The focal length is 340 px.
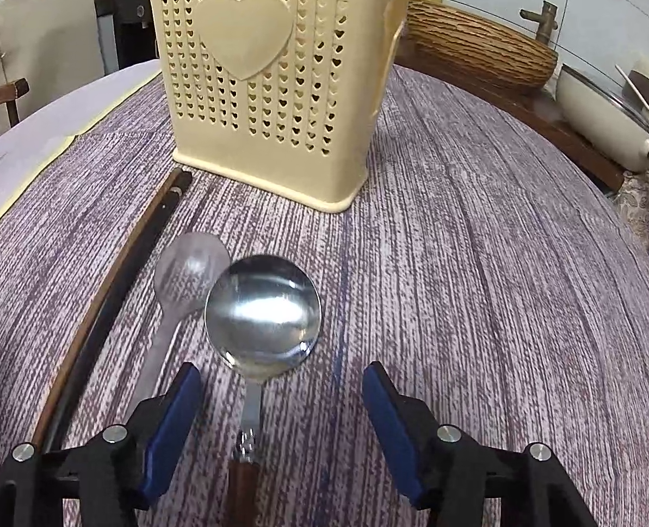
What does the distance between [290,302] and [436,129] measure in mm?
279

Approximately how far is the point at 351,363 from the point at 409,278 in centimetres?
5.9

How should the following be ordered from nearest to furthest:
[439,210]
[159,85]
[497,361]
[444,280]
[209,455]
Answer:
1. [209,455]
2. [497,361]
3. [444,280]
4. [439,210]
5. [159,85]

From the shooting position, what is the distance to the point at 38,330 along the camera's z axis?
11.4cm

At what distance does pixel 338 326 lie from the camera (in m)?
0.144

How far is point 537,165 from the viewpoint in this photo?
319 mm

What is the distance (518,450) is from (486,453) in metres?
0.072

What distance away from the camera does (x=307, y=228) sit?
0.183m

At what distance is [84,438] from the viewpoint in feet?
0.296

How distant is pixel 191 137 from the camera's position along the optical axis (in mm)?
198

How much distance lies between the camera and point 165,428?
2.88 inches

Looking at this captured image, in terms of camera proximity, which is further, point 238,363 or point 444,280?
point 444,280

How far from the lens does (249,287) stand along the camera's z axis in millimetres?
126

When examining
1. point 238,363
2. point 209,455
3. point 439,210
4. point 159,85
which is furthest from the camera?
point 159,85

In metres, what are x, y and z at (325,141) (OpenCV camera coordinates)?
(0.001, -0.064, 0.167)

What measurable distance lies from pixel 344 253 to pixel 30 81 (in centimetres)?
96.2

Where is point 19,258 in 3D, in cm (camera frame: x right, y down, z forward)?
(-17.9, -0.7, 13.8)

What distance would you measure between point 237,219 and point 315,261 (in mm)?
51

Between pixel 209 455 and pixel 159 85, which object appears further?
pixel 159 85

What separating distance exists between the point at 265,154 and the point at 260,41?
0.226 feet

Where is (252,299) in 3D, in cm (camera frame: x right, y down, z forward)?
(-2.7, 1.4, 12.4)

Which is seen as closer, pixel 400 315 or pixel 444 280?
pixel 400 315

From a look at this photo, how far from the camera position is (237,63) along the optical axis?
147 mm
